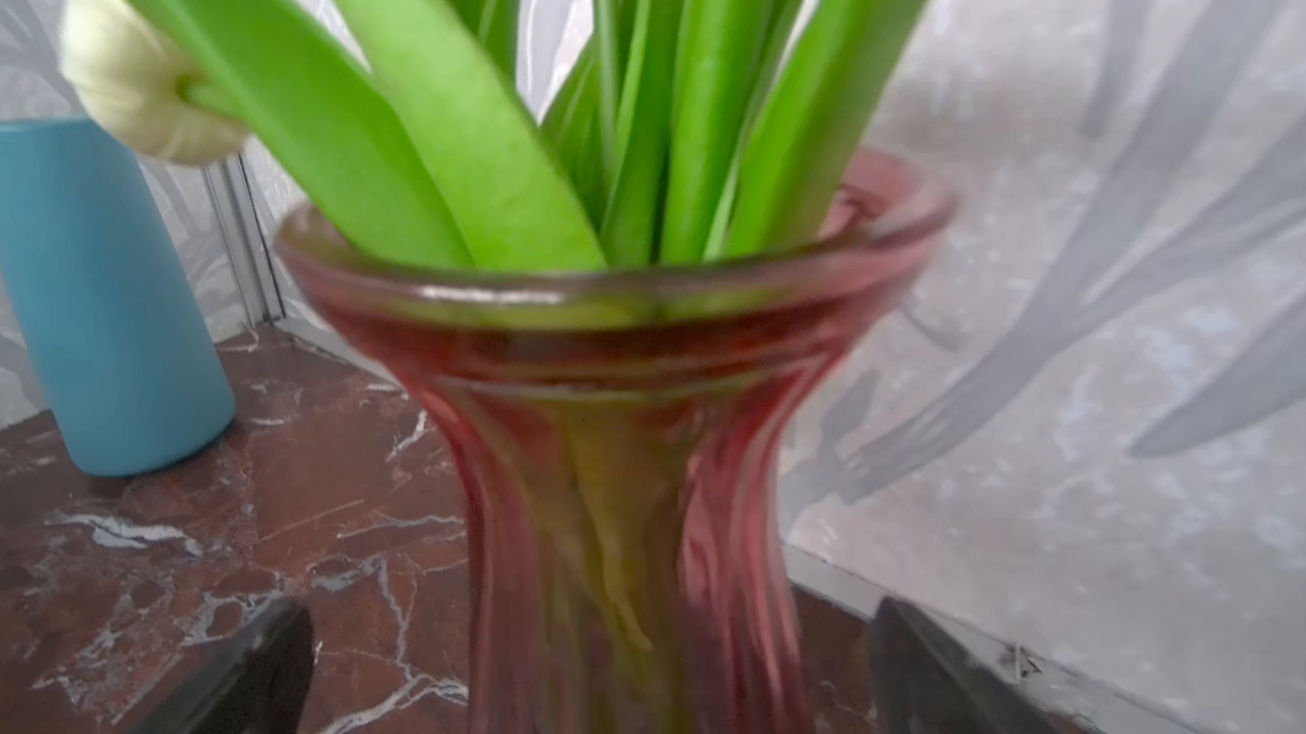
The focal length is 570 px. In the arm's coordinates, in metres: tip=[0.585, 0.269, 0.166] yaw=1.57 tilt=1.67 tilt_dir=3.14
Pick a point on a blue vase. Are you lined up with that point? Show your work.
Blue vase: pixel (109, 316)
Where the gripper would land if lowered vertically: (589, 623)
Offset right in the image: about -0.300 m
Offset up in the image: about 0.250 m
Image right, in the arm's axes = (cos(yaw), sin(yaw)) = (cos(1.57), sin(1.57)) = (0.001, 1.000)
Image up, in the arm's axes = (-sin(yaw), cos(yaw)) = (-1.000, 0.001)
Move = offset right * image right + offset up * image up = -0.300 * (0.001, 1.000) + 0.250 * (-1.000, 0.001) = (-0.250, -0.300) m
New position = tip + move = (0.585, 0.269) + (-0.250, -0.300) = (0.335, -0.031) m
Distance to move = sqrt((-0.250)^2 + (-0.300)^2) = 0.391 m
Lined up (within 0.02 m)? 0.391 >= 0.02, so no
